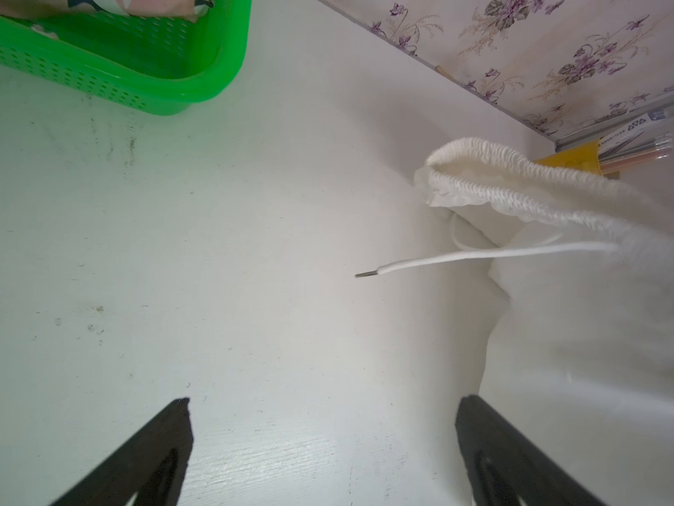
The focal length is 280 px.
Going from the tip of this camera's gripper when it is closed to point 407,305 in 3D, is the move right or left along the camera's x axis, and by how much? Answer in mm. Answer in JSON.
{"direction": "right", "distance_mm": 101}

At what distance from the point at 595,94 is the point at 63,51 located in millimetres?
829

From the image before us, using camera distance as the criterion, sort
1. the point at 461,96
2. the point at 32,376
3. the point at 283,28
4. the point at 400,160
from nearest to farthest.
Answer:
the point at 32,376 < the point at 283,28 < the point at 400,160 < the point at 461,96

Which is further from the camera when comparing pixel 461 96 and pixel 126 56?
pixel 461 96

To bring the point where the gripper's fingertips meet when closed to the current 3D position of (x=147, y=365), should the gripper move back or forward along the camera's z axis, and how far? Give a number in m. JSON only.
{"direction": "forward", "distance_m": 0.150}

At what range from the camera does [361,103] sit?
0.401 metres

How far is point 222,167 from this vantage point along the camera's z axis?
0.295 metres

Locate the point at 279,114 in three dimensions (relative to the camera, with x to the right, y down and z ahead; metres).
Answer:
(-0.069, -0.155, 0.335)

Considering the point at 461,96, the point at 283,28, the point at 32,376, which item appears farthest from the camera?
the point at 461,96

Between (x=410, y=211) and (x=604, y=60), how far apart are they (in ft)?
1.494

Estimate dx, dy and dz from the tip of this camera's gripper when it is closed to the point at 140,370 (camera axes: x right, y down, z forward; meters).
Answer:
(-0.169, 0.047, 0.147)

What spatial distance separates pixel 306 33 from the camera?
368 millimetres

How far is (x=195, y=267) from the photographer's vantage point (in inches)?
10.73

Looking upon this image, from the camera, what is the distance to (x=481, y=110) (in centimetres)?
54.8

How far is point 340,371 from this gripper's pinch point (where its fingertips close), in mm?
256

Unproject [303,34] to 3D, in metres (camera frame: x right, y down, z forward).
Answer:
(-0.044, -0.267, 0.366)

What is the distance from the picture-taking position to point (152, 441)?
74 mm

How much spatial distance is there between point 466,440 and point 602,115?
2.774 ft

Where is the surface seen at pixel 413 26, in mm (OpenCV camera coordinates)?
(121, -336, 446)

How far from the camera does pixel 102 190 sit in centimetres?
24.2

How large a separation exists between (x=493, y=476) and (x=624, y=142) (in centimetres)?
66.2

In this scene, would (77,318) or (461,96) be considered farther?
(461,96)

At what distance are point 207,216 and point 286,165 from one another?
0.350 feet

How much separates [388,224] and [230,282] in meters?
0.222

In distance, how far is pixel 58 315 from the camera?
0.221m

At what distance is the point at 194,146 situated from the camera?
283 mm
